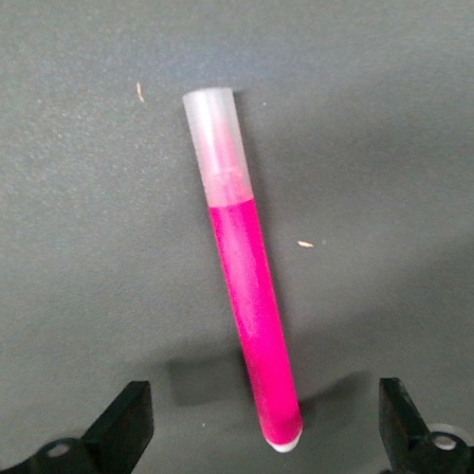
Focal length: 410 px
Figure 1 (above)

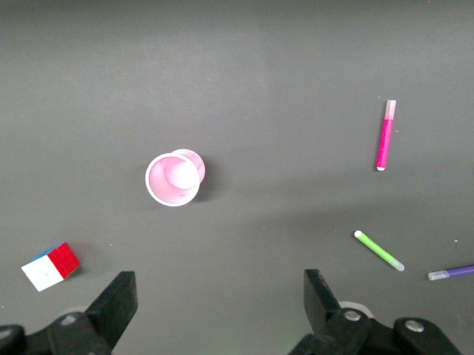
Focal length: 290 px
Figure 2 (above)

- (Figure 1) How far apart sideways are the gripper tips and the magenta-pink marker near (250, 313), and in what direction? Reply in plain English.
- My estimate is 0.5 cm left.
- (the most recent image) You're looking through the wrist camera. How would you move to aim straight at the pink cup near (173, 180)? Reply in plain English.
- Adjust 11.8 cm left and 2.8 cm up.
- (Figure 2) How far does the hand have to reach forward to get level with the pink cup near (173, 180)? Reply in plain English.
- Around 40.0 cm to go.
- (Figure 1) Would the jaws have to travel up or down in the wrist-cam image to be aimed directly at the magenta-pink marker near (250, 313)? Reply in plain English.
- In the picture, up.
